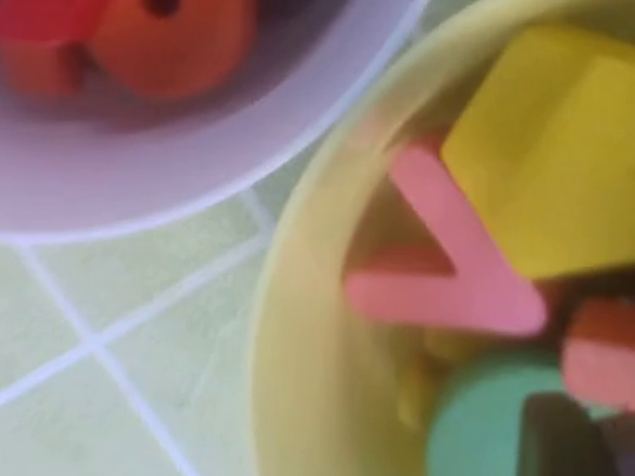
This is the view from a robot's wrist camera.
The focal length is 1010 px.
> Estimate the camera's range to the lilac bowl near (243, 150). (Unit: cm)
Relative to the camera, the lilac bowl near (243, 150) sits at a depth of 14.7 centimeters.
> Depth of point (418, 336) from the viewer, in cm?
The distance from the camera to point (418, 336) is 18.8 centimeters.
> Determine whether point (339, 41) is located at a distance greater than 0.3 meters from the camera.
No
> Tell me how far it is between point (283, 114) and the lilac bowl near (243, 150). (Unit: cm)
From point (283, 114) to the lilac bowl near (243, 150) it is 0.8 centimeters.
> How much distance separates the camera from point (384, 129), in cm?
The distance between the lens and point (384, 129) is 15.6 centimeters.
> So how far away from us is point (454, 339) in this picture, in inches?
The distance between the lens and point (454, 339) is 7.0 inches.
